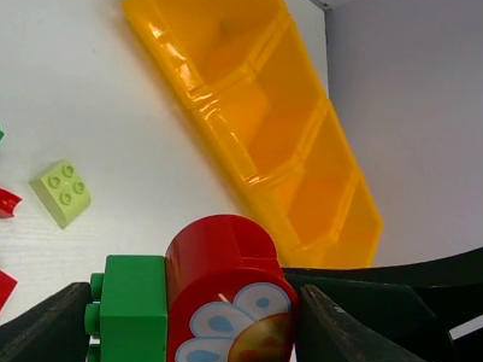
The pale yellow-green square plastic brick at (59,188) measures 34 mm across.
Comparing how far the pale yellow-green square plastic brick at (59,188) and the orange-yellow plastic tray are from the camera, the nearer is the pale yellow-green square plastic brick.
